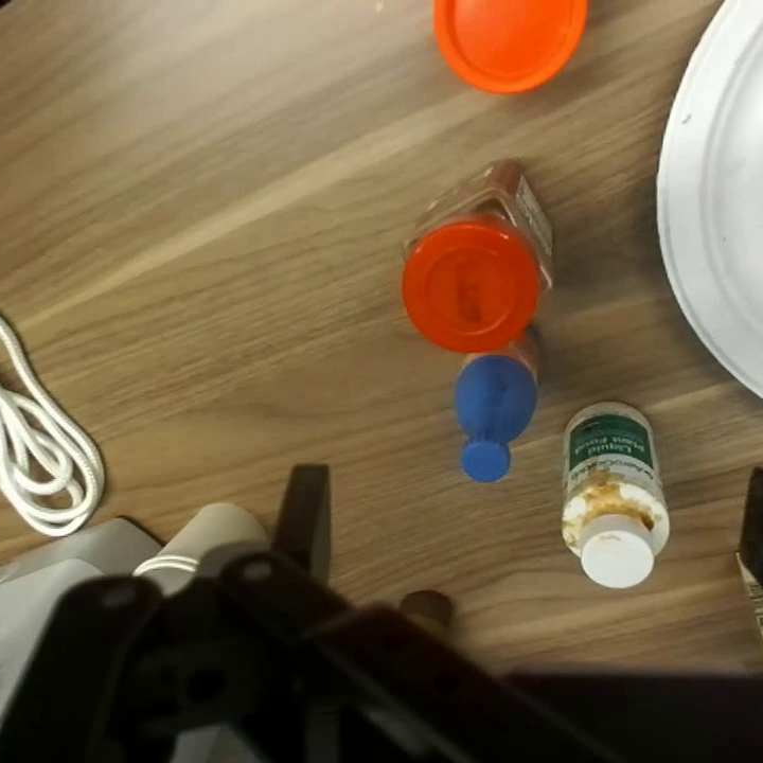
Q1. quick one: x, y, z of the red-lidded spice jar from the camera in centimetres? axes x right, y down, z forward.
A1. 2.4, -3.2, 24.7

